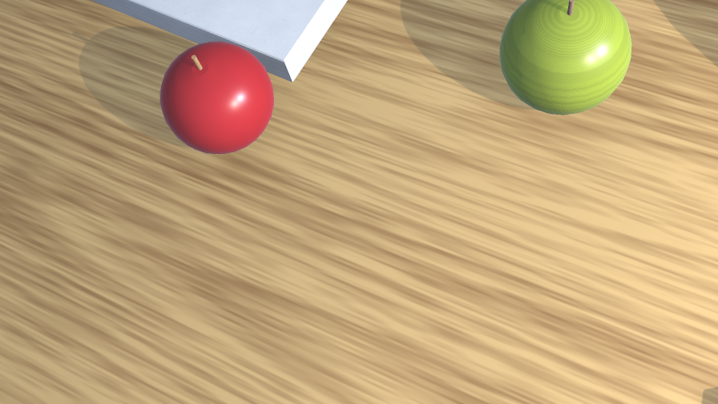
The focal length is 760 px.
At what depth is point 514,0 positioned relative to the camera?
46.1 cm

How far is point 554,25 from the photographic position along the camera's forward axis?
1.232 feet

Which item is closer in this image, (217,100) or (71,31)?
(217,100)

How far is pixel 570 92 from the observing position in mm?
381

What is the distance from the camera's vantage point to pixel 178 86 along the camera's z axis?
402mm

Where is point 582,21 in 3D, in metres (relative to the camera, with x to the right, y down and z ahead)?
(0.110, -0.089, 0.373)

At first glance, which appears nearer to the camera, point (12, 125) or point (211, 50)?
point (211, 50)

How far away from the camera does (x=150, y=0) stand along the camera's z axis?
0.48 metres

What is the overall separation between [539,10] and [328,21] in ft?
0.46

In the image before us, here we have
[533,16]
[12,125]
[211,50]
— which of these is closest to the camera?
[533,16]

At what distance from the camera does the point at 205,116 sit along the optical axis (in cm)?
40.0

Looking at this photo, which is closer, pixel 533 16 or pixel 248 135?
pixel 533 16

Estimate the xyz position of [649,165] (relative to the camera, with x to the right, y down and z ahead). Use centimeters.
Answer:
(15.5, -1.9, 40.2)

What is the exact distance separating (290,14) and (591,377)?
10.48 inches

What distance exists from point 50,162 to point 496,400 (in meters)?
0.30

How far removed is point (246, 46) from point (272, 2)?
1.32 inches

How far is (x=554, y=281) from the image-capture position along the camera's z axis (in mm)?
383

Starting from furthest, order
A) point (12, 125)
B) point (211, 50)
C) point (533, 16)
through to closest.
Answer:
point (12, 125)
point (211, 50)
point (533, 16)

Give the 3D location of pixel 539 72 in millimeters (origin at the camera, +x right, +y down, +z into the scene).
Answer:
(91, -65, 380)

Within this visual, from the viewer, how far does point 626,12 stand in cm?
44.5

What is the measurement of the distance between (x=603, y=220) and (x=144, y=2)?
1.006 ft

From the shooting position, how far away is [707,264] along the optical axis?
1.232 ft

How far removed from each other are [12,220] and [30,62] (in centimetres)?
11.5
